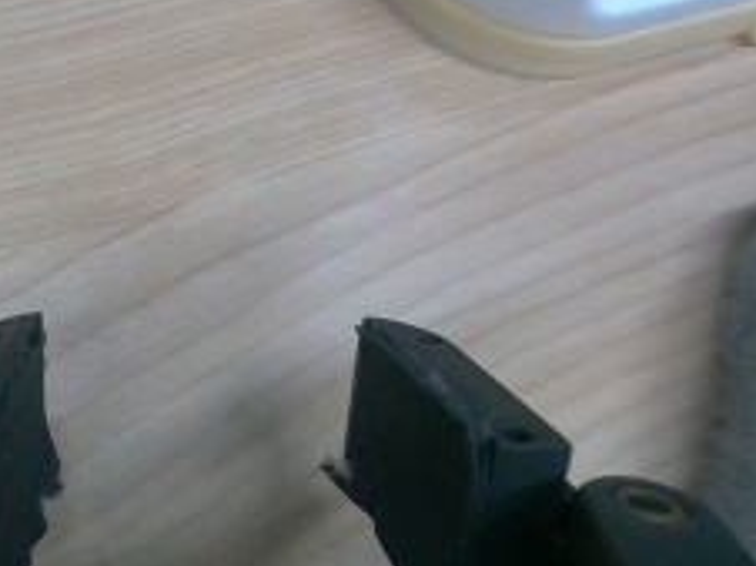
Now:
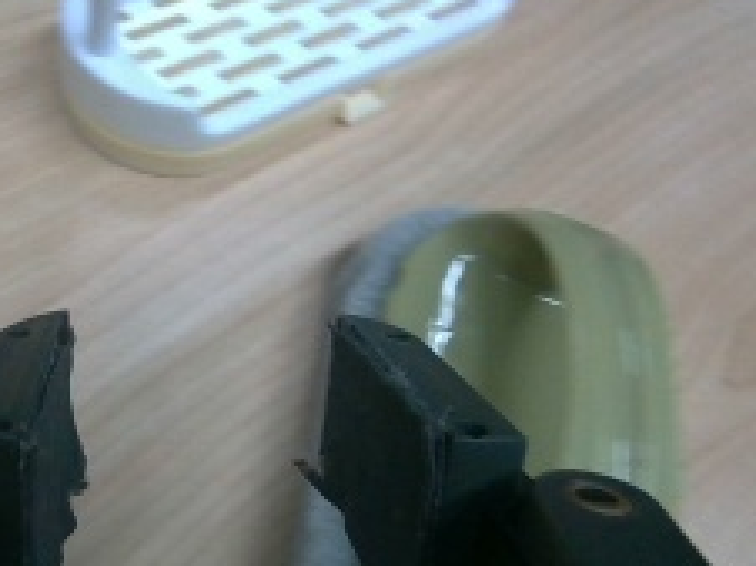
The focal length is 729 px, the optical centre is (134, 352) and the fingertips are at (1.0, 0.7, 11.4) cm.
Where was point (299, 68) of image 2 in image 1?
out of view
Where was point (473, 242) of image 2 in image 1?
out of view
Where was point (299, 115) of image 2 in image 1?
[707, 15]
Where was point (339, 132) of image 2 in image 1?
[744, 54]
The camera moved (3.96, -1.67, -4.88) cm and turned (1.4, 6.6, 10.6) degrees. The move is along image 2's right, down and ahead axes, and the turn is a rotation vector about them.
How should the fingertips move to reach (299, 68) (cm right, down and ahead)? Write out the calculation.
In image 1: out of view, so can't triangulate
Depth ≈ 22.2 cm
Right of the camera = (x - centre x) × depth / focal length = (299 - 134) × 22.2 / 729 = 5.0 cm
Down from the camera = (y - centre y) × depth / focal length = (68 - 352) × 22.2 / 729 = -8.6 cm
Offset = (right, down, depth) - fingertips = (5.0, -8.6, 22.2) - (1.0, 0.7, 11.4) = (4.0, -9.3, 10.8) cm
If I closed now, would that point be between the fingertips? no
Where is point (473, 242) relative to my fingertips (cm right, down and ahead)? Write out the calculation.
In image 1: out of view, so can't triangulate
Depth ≈ 16.8 cm
Right of the camera = (x - centre x) × depth / focal length = (473 - 134) × 16.8 / 729 = 7.8 cm
Down from the camera = (y - centre y) × depth / focal length = (242 - 352) × 16.8 / 729 = -2.5 cm
Offset = (right, down, depth) - fingertips = (7.8, -2.5, 16.8) - (1.0, 0.7, 11.4) = (6.8, -3.2, 5.4) cm
If I closed now, would that point be between the fingertips? no
